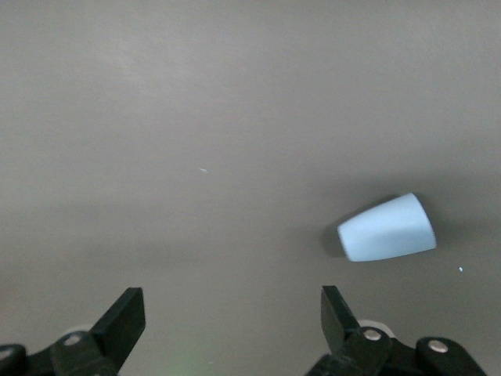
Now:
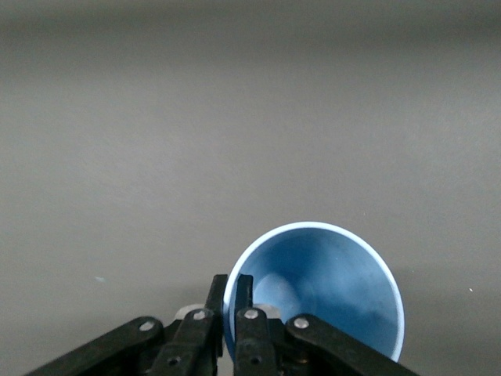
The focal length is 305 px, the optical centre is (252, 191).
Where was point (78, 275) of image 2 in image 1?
[185, 168]
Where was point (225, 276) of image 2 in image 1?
moved
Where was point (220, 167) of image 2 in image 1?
[310, 67]
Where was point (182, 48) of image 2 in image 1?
out of view
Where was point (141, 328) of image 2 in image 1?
on the gripper
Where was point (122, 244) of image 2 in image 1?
[221, 141]
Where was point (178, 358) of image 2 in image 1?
on the gripper
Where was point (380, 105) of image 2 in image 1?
out of view
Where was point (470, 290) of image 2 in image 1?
out of view
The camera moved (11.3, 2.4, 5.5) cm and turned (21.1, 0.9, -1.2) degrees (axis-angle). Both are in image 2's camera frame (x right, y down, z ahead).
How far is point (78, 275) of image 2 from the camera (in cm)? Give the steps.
Match in image 1: (185, 168)
Lens distortion: small
Without the rotation = (185, 168) rotated by (-21.1, -0.9, 1.2) degrees = (176, 282)
Disparity in x = 176 - 78 = 98 px
Pixels from centre = 176 - 252 = -76 px
Depth = (focal length * move right - pixels from centre * move ahead) / disparity = (305 * 11.3 - (-76) * 5.5) / 98 = (3446.5 - (-418)) / 98 = 3864.5 / 98 = 39.4 cm
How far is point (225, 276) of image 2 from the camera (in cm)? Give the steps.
Match in image 1: it moved, so can't triangulate
Estimated depth ~ 15.9 cm
